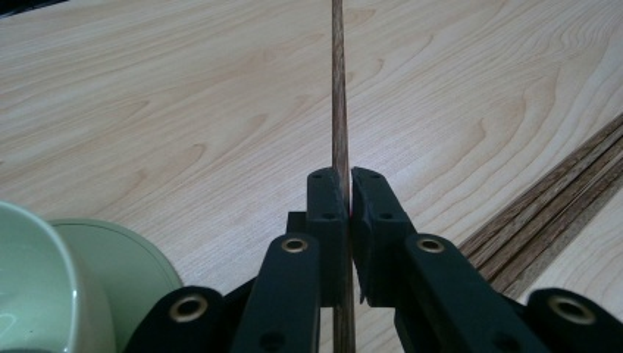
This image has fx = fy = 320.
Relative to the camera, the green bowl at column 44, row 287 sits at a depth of 14.5cm.
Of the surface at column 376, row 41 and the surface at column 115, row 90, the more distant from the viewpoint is the surface at column 376, row 41.
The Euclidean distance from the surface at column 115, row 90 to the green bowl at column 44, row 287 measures 16.1cm.
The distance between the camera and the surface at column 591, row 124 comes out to 24.2cm.
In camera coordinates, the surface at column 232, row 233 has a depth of 18.8cm.
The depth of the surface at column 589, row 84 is 26.7cm.
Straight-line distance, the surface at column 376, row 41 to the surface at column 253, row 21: 11.8cm.
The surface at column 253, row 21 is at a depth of 30.2cm.
